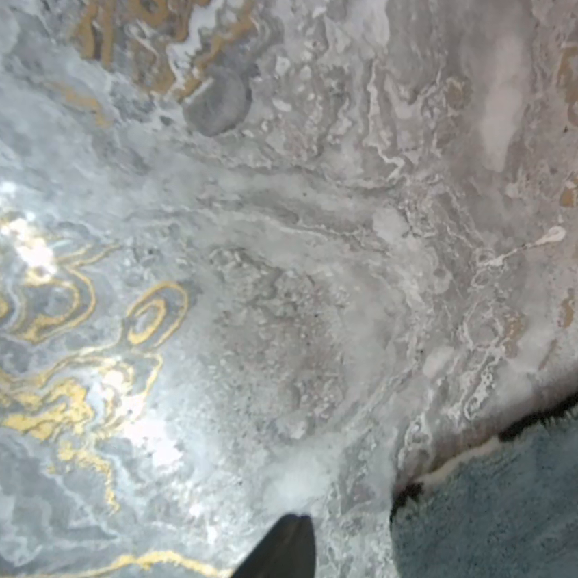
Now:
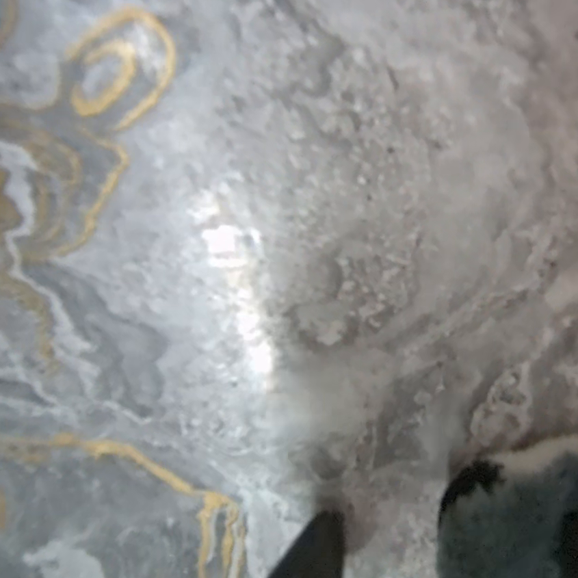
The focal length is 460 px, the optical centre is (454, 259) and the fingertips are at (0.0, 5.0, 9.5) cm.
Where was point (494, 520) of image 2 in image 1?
[420, 515]
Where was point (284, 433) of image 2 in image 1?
[278, 508]
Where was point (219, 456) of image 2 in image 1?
[235, 539]
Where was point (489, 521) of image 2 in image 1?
[417, 517]
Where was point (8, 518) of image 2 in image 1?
out of view
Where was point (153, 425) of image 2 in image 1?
[186, 530]
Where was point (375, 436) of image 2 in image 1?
[338, 491]
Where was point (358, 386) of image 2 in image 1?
[321, 460]
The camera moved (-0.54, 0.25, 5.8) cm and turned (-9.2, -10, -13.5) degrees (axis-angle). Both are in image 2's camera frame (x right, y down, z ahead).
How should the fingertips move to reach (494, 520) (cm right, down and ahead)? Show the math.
Match in image 1: (420, 515)
Lens distortion: small
With the camera's turn undone = (420, 515) rotated by (9.2, 10, 13.5) degrees = (453, 420)
Disparity in y = 420 - 520 = -100 px
Pixels from centre = 420 - 259 = 161 px
Depth = (focal length · move down - pixels from centre · move ahead) / disparity = (460 · 0.25 - 161 · 5.8) / (-100) = (115 - 933.8) / (-100) = -818.8 / (-100) = 8.2 cm
Right of the camera ≈ 0.7 cm
Down from the camera ≈ 4.3 cm
From the fingertips = (right, down, depth) - fingertips = (0.7, 4.3, 8.2) - (0.0, 5.0, 9.5) = (0.7, -0.7, -1.3) cm
Between the fingers? maybe
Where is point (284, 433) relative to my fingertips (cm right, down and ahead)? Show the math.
Match in image 1: (278, 508)
Lens distortion: small, but non-square pixels can throw off triangulation
Depth ≈ 8.3 cm
Right of the camera ≈ -3.1 cm
Down from the camera ≈ 2.9 cm
From the fingertips = (right, down, depth) - fingertips = (-3.1, 2.9, 8.3) - (0.0, 5.0, 9.5) = (-3.1, -2.1, -1.2) cm
Between the fingers? no
